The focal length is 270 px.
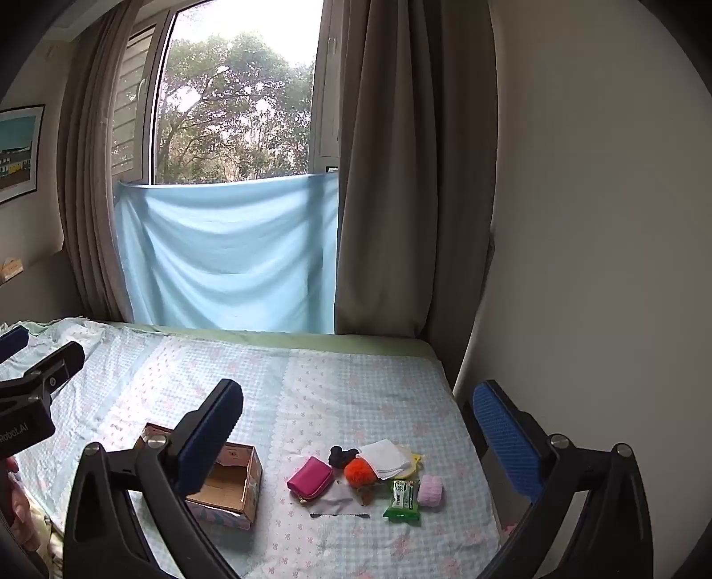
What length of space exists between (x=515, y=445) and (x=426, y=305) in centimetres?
99.7

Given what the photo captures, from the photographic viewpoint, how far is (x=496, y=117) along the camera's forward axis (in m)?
0.706

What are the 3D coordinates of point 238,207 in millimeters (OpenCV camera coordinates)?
(-529, -432, 1081)

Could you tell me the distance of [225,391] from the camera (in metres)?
0.096

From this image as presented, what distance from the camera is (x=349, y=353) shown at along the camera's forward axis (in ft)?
3.307

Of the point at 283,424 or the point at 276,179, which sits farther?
the point at 276,179

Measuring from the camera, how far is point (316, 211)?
1.113 metres

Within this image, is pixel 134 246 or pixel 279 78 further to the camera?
pixel 134 246

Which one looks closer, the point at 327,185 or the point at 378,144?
the point at 378,144

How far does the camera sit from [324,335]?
1103 mm

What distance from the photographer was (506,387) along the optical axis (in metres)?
0.763

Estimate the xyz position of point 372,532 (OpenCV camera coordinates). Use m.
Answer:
(0.032, 0.481, 0.429)

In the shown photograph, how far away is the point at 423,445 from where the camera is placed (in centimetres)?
64.4

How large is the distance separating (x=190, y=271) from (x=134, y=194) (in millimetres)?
559

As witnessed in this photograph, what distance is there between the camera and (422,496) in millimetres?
481

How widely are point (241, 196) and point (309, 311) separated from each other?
0.636 m

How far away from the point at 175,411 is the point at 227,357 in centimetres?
30.1

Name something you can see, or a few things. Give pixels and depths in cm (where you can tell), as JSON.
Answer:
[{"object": "pink pouch", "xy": [309, 479], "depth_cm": 51.7}, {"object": "orange pompom", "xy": [361, 471], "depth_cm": 52.3}, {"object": "folded white cloth", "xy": [385, 457], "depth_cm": 58.9}, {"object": "pink roll", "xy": [430, 490], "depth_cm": 48.8}, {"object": "black hair tie", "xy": [342, 457]}, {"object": "wall", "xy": [600, 223]}]
